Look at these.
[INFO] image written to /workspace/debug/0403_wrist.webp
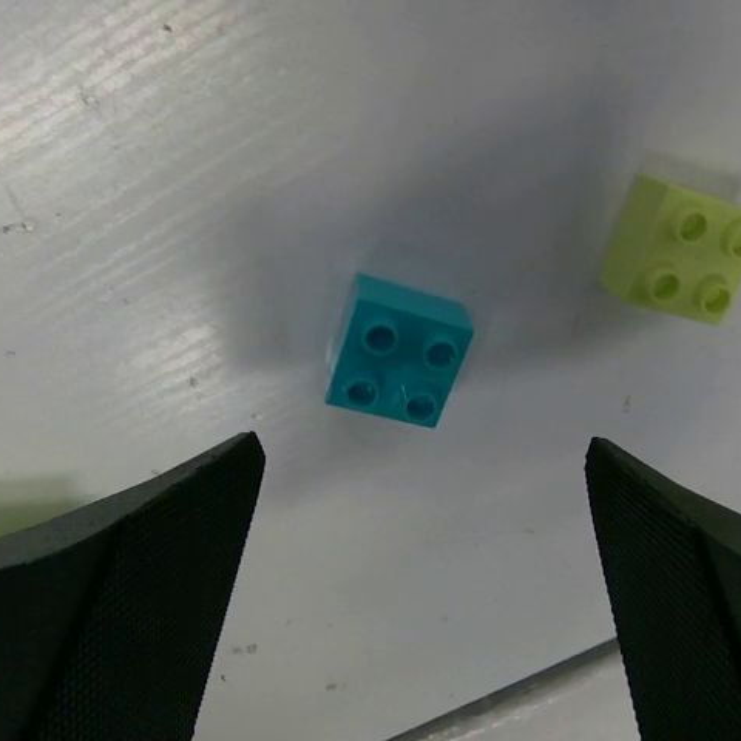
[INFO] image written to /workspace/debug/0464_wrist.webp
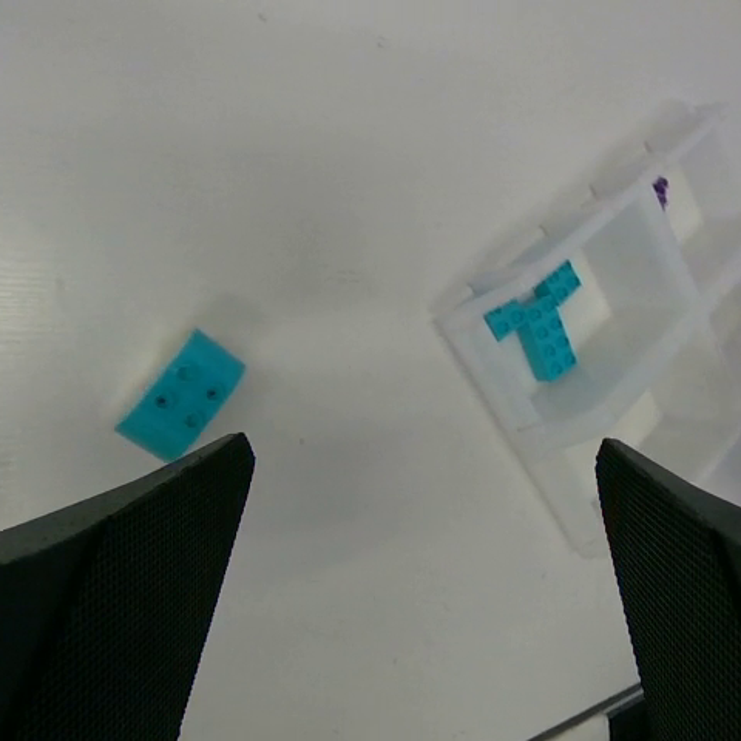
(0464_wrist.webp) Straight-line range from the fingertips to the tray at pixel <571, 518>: 14 inches.
